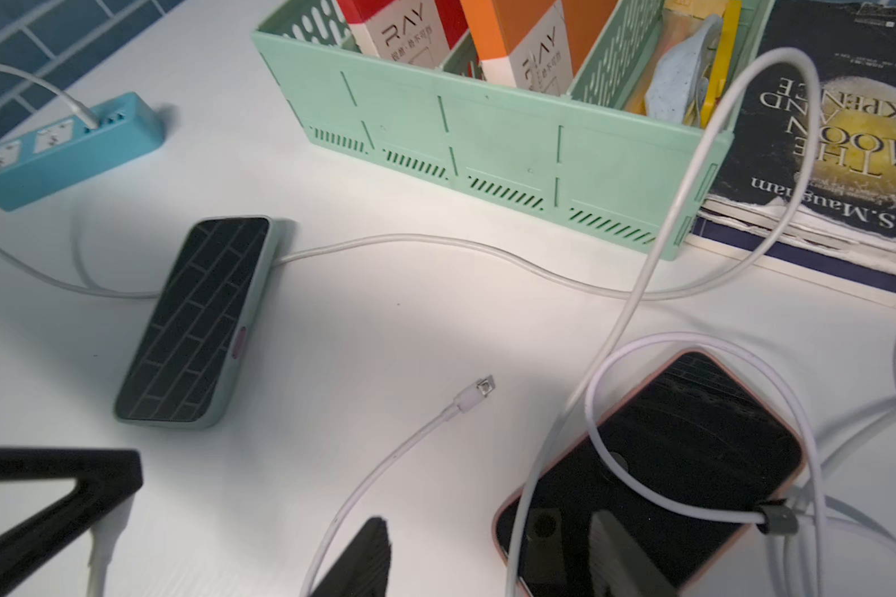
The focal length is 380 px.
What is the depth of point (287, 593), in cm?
19.5
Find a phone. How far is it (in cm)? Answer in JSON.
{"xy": [183, 369], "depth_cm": 24.8}
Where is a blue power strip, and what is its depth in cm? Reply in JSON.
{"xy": [44, 161], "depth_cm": 34.9}
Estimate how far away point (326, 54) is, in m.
0.251
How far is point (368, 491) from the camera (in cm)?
21.2
